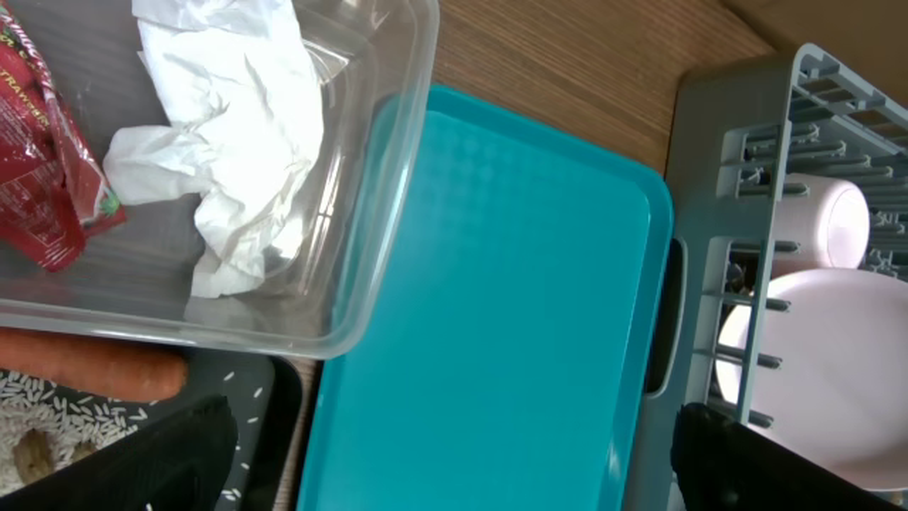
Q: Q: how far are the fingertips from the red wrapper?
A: 23cm
